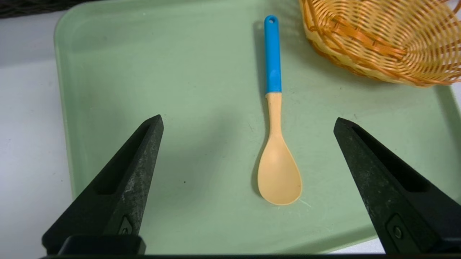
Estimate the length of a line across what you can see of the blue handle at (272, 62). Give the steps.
Real size: about 7.8 cm
Endpoints: (271, 15), (274, 92)
Size in the image = sqrt((274 - 271)^2 + (92 - 15)^2) = 77 px
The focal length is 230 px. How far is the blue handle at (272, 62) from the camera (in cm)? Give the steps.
Distance = focal length * real size / size in the image = 230 * 7.8 / 77 = 23.3 cm
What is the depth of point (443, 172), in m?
0.24
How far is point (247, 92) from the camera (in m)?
0.23
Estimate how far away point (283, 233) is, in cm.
21.5
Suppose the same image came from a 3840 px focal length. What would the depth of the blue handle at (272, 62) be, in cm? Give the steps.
Distance = focal length * real size / size in the image = 3840 * 7.8 / 77 = 389.0 cm
